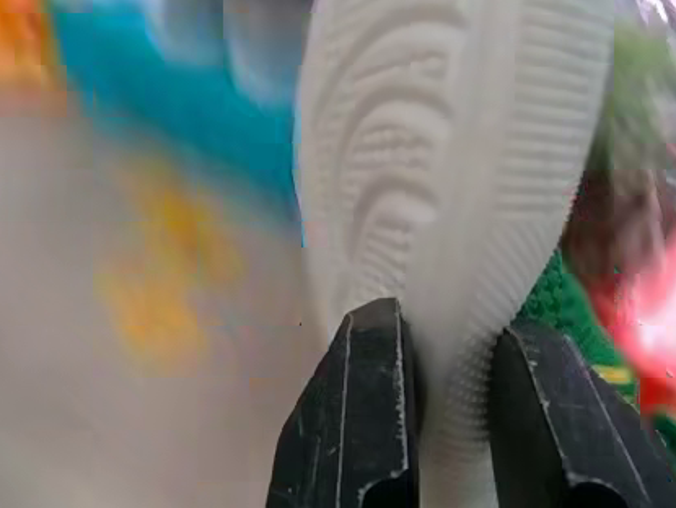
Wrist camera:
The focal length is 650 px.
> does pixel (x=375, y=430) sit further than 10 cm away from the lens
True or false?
False.
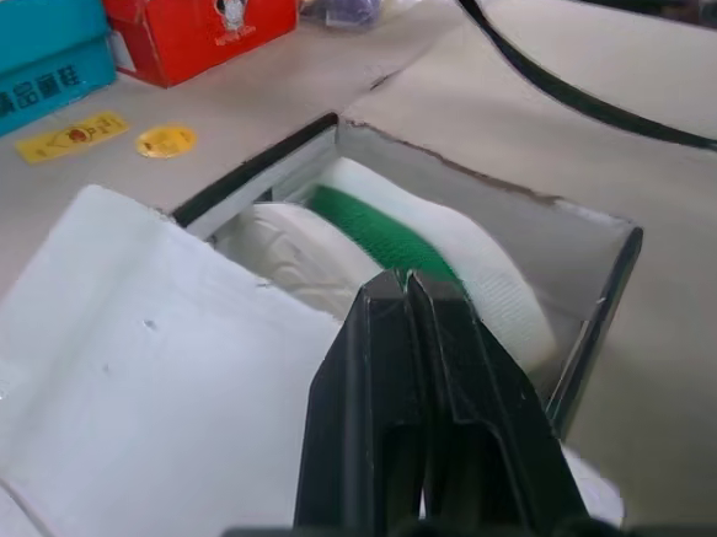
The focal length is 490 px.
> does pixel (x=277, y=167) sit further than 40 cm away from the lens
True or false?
False.
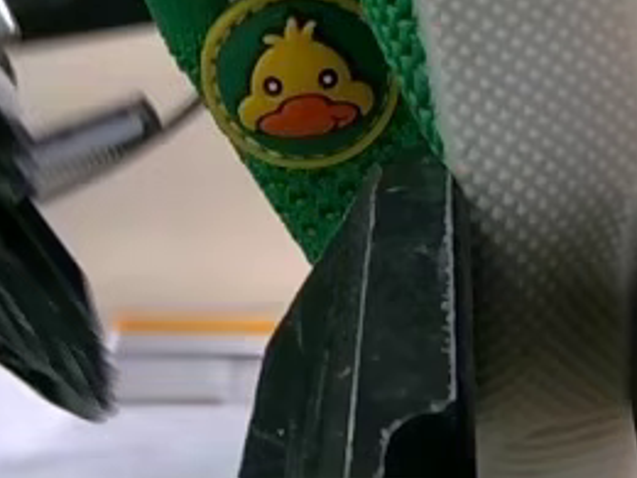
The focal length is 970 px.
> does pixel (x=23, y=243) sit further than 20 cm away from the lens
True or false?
True.
